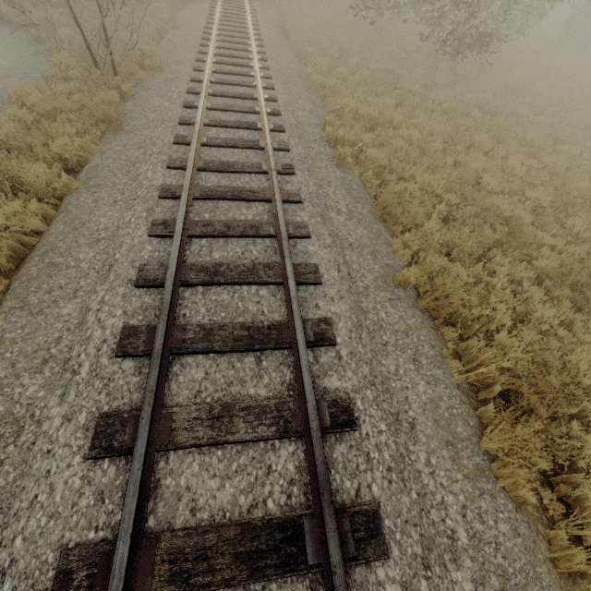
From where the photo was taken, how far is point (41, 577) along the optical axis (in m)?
2.13

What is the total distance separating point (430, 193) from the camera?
291 inches

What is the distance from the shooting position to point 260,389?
320cm

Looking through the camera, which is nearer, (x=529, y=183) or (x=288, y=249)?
(x=288, y=249)

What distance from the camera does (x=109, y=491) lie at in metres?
2.49

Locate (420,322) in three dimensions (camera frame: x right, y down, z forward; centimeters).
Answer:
(182, 40, 429)

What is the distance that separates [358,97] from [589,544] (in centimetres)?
1288

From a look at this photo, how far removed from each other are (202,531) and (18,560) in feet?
4.36

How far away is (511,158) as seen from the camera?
26.9 ft

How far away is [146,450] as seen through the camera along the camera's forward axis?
2.52 metres

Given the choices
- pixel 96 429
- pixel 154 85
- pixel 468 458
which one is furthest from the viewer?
pixel 154 85

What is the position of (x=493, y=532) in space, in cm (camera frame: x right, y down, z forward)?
(186, 222, 277)

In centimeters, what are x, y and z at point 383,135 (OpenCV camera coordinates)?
(268, -487, 898)

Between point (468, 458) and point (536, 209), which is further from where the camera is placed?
point (536, 209)

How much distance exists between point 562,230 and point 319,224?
604 centimetres

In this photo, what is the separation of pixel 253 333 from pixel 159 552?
6.75 ft

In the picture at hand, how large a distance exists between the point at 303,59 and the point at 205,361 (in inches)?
572

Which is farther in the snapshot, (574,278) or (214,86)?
(214,86)

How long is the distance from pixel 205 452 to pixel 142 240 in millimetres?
3146

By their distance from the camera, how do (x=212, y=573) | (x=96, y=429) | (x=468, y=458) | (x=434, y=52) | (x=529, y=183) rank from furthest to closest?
(x=434, y=52)
(x=529, y=183)
(x=468, y=458)
(x=96, y=429)
(x=212, y=573)

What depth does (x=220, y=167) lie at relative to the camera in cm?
582

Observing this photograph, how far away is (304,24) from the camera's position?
17453mm

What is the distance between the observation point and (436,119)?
1030 centimetres
